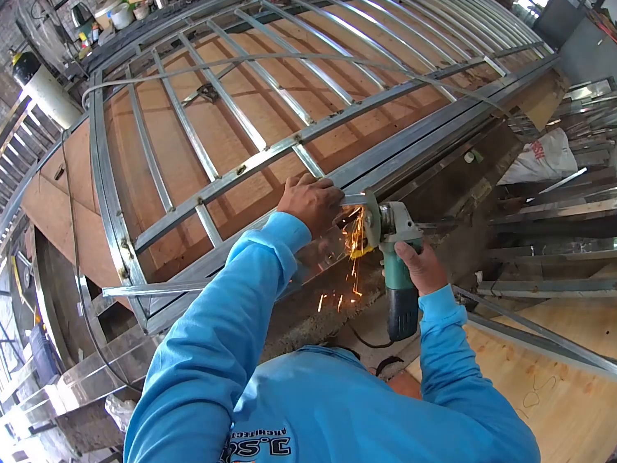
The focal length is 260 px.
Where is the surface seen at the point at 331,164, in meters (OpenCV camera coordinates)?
(0.056, -0.162, 0.598)

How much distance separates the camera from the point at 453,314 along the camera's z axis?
1.194 ft

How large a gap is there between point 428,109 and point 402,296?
572 millimetres

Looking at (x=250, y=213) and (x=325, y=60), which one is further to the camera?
(x=325, y=60)

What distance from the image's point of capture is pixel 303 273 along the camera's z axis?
61.7cm

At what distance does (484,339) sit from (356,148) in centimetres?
113.0

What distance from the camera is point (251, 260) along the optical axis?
12.86 inches

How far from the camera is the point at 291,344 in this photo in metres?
0.567

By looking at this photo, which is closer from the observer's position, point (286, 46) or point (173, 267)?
point (173, 267)

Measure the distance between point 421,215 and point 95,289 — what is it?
943 mm

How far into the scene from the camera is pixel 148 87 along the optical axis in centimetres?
67.0

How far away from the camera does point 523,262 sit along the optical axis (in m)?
1.068

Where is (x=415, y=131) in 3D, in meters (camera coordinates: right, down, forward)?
(0.243, -0.224, 0.506)

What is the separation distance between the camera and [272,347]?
1.855 feet

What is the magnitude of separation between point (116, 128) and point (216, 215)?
1.714ft

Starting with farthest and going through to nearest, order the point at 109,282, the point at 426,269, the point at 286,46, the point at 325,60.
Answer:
the point at 325,60, the point at 286,46, the point at 109,282, the point at 426,269

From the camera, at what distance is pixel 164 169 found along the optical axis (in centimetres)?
58.7

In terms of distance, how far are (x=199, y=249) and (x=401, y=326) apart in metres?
0.458

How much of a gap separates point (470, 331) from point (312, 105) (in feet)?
4.177

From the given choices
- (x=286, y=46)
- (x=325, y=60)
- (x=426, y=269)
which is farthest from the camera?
(x=325, y=60)

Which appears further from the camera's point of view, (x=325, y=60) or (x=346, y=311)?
(x=325, y=60)

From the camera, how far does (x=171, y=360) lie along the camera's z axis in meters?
0.218

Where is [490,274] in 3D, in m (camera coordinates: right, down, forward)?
(1.091, 0.272, 1.227)
